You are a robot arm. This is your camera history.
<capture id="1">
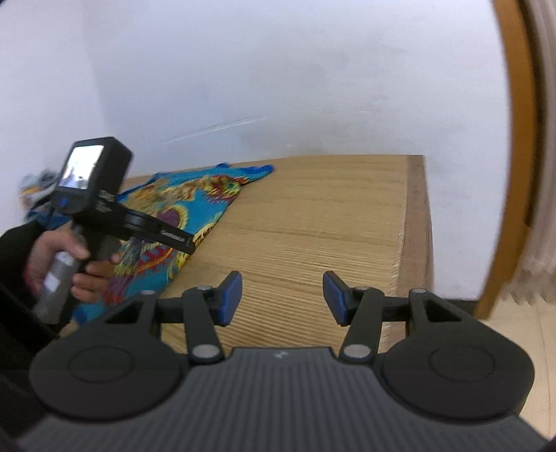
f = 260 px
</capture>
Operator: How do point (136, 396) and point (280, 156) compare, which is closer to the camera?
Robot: Point (136, 396).
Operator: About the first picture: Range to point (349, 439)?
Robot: Roughly 4 centimeters.
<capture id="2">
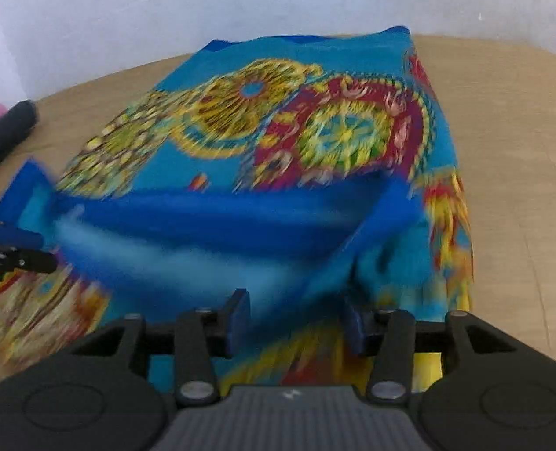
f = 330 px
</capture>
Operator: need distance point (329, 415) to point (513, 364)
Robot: Roughly 5 centimeters.
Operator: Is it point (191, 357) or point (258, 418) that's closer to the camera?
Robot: Point (258, 418).
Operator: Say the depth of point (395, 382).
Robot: Roughly 6 centimeters.
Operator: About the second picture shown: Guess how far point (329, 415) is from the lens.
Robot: Roughly 5 centimeters.
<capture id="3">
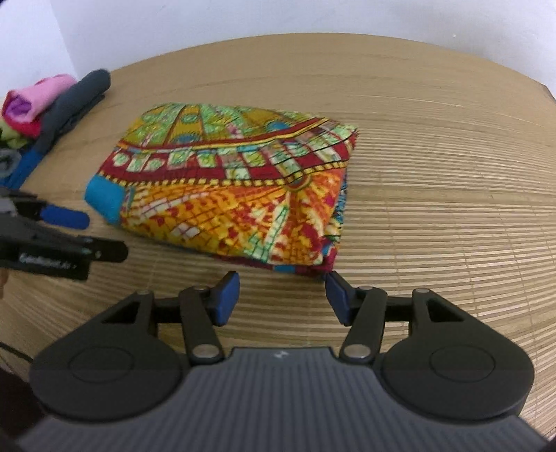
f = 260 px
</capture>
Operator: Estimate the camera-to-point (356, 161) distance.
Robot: Roughly 22 centimeters.
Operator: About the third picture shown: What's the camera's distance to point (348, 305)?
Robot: Roughly 10 centimeters.
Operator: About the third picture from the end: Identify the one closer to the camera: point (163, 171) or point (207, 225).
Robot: Point (207, 225).
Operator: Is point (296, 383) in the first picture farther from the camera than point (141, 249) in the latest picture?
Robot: No.
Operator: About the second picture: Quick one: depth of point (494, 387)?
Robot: Roughly 5 centimeters.
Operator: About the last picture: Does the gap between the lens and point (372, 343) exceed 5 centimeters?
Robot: Yes.
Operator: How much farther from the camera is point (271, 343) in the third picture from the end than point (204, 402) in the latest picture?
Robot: 19 centimeters.
